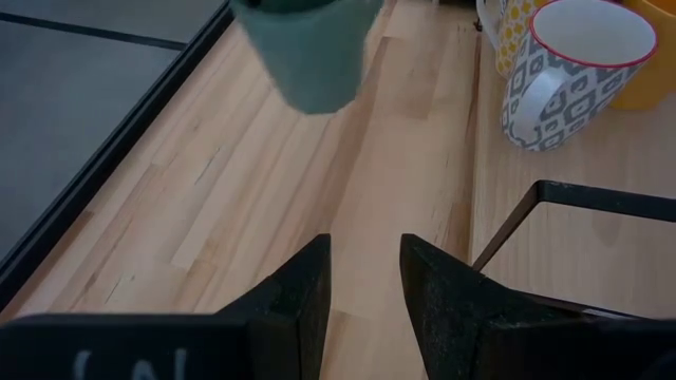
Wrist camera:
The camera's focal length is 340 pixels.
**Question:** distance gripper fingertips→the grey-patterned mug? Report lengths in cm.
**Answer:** The gap is 22.4 centimetres.

